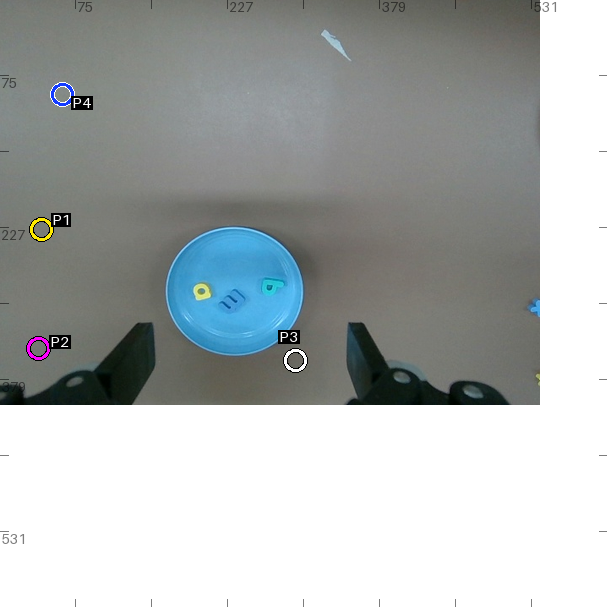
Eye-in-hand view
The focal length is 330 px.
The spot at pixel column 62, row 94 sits 18 inches from the camera.
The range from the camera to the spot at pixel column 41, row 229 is 19 inches.
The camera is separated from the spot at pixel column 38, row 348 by 20 inches.
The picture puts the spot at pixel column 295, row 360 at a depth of 21 inches.
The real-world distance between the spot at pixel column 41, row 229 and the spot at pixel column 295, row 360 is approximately 17 inches.
